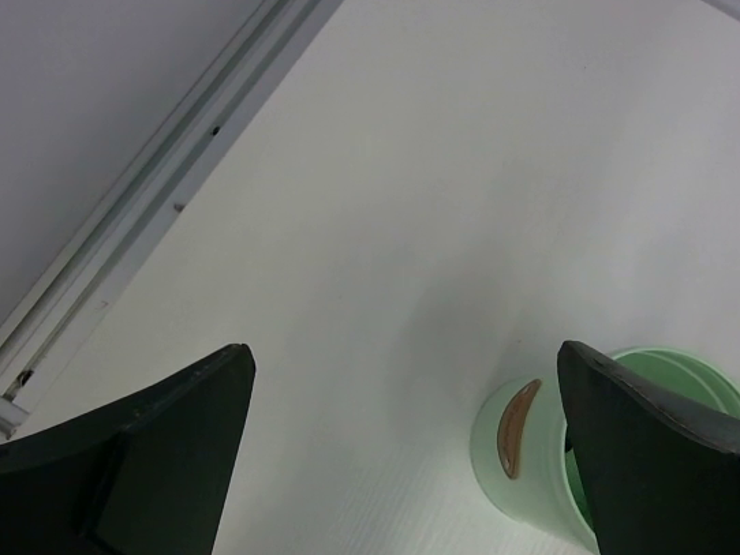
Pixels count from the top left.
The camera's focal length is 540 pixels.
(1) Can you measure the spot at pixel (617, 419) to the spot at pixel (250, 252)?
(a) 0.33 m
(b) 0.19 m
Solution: (a) 0.33 m
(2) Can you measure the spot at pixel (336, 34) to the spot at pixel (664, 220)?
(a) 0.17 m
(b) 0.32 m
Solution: (b) 0.32 m
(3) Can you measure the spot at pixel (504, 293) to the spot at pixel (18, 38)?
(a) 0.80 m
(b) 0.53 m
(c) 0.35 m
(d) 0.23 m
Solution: (c) 0.35 m
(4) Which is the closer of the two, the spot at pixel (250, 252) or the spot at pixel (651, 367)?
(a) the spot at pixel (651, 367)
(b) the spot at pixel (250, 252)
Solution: (a) the spot at pixel (651, 367)
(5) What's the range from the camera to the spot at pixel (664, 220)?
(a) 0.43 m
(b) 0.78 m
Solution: (a) 0.43 m
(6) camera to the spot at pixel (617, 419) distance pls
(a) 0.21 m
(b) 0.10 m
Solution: (b) 0.10 m
